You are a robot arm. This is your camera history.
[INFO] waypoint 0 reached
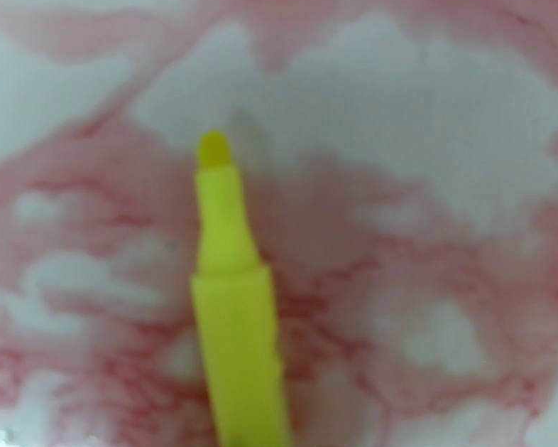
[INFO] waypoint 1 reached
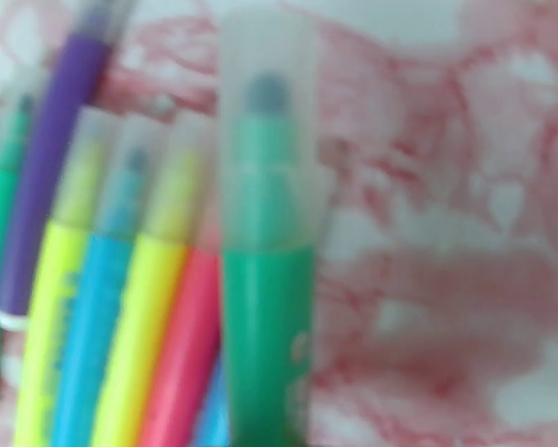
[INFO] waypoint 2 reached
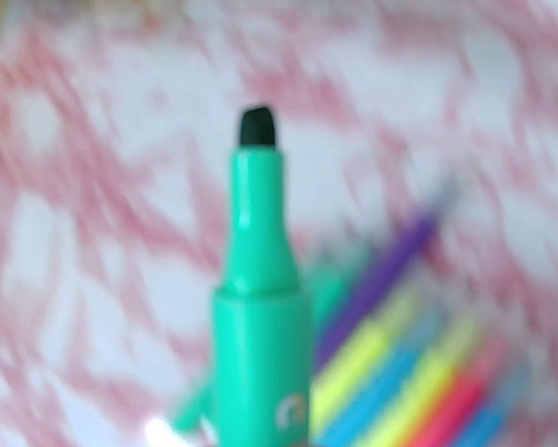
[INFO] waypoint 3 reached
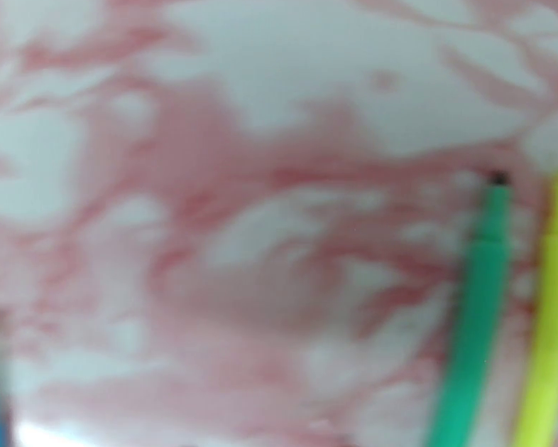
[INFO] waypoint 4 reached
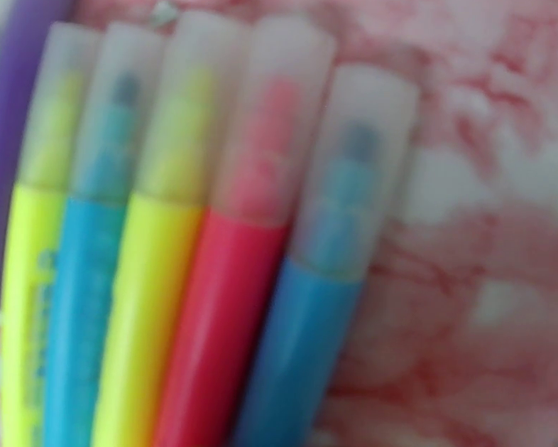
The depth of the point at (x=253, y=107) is 9 centimeters.
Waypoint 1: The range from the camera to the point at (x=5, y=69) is 15 centimeters.
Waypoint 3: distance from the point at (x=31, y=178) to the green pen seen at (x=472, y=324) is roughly 16 centimeters
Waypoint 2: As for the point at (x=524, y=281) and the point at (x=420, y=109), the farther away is the point at (x=420, y=109).
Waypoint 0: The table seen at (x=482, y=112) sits 10 centimeters from the camera.
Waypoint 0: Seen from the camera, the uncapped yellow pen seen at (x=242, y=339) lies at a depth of 8 centimeters.
